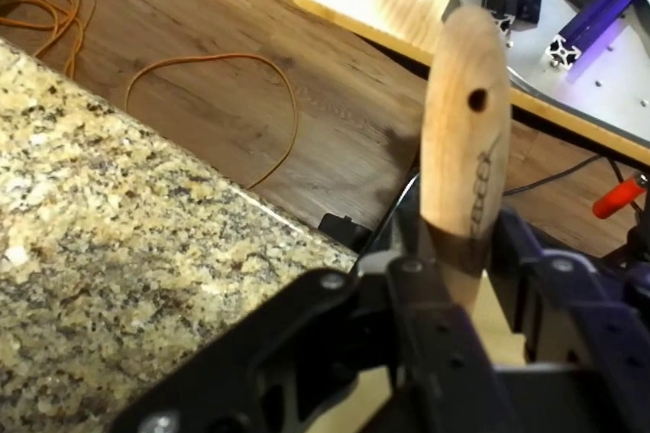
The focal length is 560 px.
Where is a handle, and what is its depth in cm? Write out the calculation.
Pixel: (464, 147)
Edges: (420, 154), (506, 161)
Size in pixels = sqrt((506 - 420)^2 + (161 - 154)^2) = 86 px
True size: about 2.3 cm
Distance = focal length * true size / size in pixels = 560 * 2.3 / 86 = 15.0 cm
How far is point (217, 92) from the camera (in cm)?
144.5
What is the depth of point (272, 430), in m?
0.096
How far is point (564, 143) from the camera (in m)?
1.501
